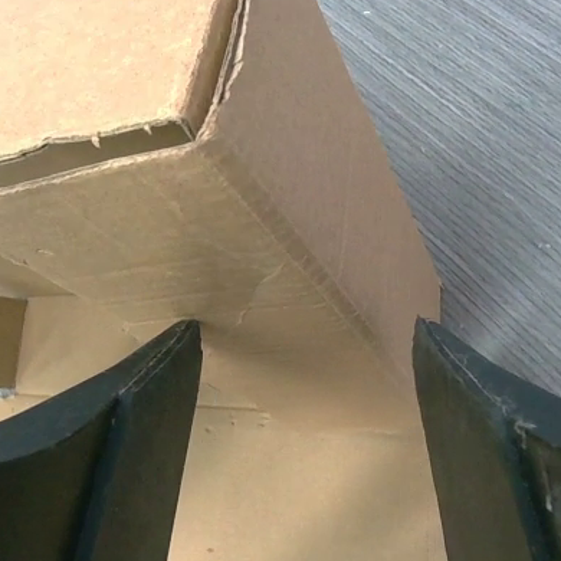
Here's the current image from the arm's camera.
distance from camera to the box located at (124, 133), in inches? A rough figure will do. Format: JSON
Answer: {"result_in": 3}
In image terms, is the box located at (124, 133) left of the end effector? Format: JSON
Answer: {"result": true}
